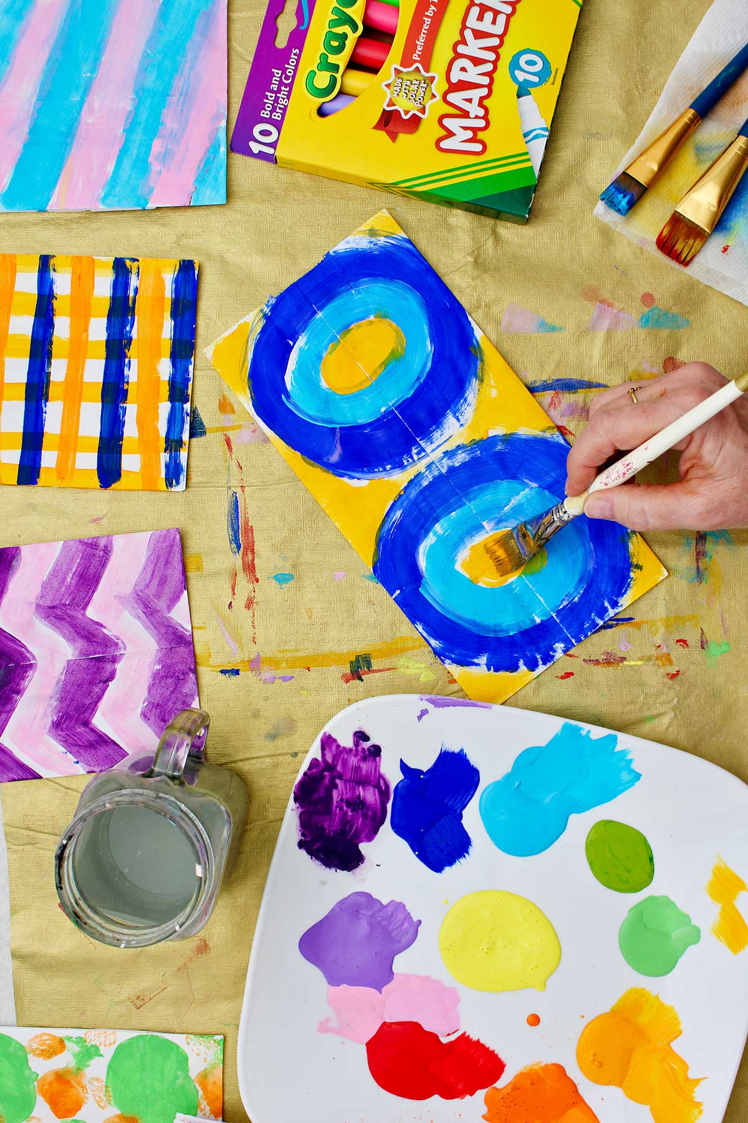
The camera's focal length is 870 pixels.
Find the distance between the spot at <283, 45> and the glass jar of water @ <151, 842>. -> 42.9 centimetres
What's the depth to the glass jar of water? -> 43.2 centimetres
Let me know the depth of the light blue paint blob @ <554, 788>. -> 45.2 centimetres
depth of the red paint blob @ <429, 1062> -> 45.0 centimetres
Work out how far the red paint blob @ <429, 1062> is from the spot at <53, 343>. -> 43.5 centimetres
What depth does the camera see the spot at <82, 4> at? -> 48.5 centimetres
